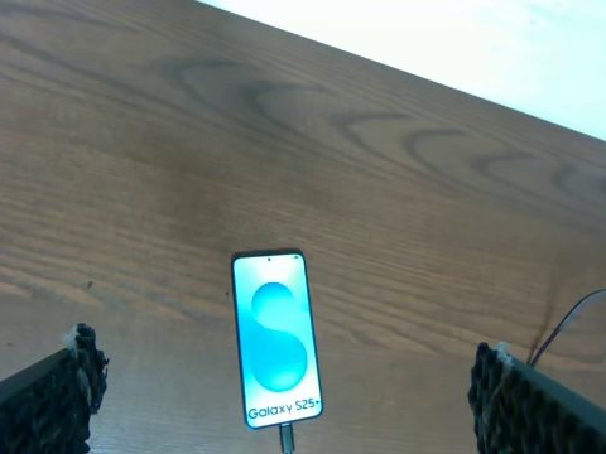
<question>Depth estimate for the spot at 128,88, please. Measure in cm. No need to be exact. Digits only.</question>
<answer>41</answer>
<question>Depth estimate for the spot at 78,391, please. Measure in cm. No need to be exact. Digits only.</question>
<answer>9</answer>
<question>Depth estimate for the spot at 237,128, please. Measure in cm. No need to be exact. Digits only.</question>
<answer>44</answer>
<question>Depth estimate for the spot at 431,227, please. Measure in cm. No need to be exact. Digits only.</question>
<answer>49</answer>
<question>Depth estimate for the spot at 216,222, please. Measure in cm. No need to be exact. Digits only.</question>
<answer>41</answer>
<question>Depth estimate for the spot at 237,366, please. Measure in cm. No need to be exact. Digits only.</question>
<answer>38</answer>
